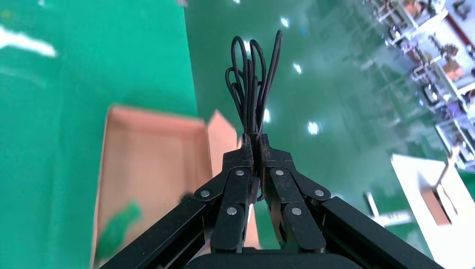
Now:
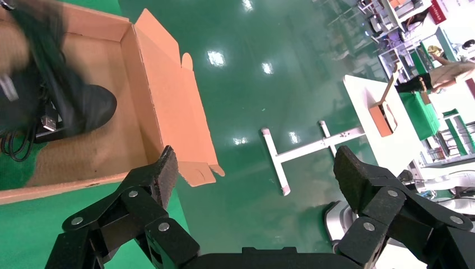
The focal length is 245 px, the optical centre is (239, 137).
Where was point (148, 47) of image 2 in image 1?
[215, 142]
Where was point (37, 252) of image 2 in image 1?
out of view
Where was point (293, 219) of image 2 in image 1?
out of view
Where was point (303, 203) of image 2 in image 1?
out of view
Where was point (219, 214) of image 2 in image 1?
out of view
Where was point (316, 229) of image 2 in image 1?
out of view
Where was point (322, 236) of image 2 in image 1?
out of view
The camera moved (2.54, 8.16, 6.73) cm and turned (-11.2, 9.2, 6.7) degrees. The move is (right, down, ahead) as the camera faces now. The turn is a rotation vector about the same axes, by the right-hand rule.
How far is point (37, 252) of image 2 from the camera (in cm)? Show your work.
In image 1: out of view, so can't triangulate
Depth by eye: about 27.4 cm
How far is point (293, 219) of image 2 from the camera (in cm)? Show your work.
In image 1: out of view, so can't triangulate
Depth by eye: about 186.4 cm
